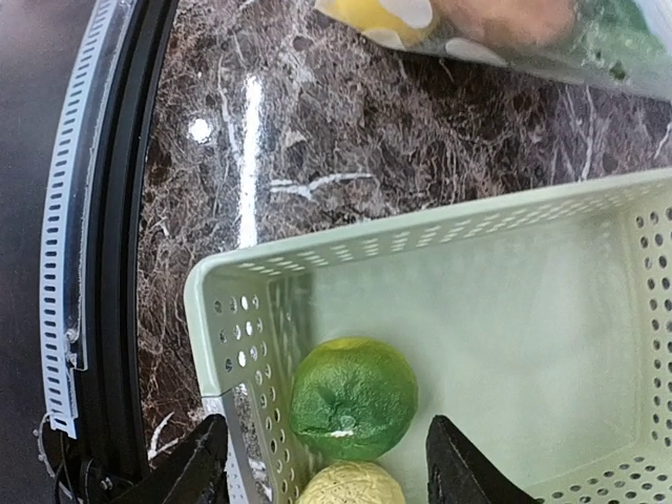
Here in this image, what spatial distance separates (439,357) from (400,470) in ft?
0.272

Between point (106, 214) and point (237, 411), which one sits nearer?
point (237, 411)

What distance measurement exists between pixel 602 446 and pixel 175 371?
0.331m

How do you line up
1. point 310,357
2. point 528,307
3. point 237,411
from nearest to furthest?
point 237,411 < point 310,357 < point 528,307

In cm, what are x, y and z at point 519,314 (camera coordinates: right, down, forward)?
(12.7, 4.1, 21.1)

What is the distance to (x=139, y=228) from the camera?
0.257 metres

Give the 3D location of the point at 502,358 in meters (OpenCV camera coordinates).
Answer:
(0.115, 0.069, 0.210)

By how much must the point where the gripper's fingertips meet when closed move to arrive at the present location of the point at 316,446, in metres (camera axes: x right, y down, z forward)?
(-0.006, 0.054, 0.083)

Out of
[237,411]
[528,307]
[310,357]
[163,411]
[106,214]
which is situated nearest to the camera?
[237,411]

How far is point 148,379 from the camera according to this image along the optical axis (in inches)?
9.70

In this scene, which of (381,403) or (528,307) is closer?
(381,403)

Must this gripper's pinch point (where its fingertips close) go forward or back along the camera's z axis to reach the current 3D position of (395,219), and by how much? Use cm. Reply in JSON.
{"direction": "forward", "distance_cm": 5.4}

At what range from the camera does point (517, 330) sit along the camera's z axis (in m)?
0.210

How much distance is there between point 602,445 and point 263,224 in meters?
0.306

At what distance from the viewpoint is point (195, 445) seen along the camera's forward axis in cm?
7.3

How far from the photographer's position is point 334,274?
23.1 centimetres

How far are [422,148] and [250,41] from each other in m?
0.167

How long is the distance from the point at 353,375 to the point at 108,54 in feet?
1.202

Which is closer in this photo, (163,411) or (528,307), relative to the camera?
(528,307)

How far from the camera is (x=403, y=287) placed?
0.224 meters

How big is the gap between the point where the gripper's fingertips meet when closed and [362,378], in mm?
82

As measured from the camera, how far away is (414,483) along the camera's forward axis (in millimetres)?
207

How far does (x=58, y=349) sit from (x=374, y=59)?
0.367 metres

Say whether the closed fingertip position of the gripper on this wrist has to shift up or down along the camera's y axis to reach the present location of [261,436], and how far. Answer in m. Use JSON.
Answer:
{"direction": "down", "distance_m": 0.050}

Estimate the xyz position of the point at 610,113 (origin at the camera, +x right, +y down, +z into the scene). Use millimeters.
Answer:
(229, -112, 212)

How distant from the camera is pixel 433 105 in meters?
0.233

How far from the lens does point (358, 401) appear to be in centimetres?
17.0
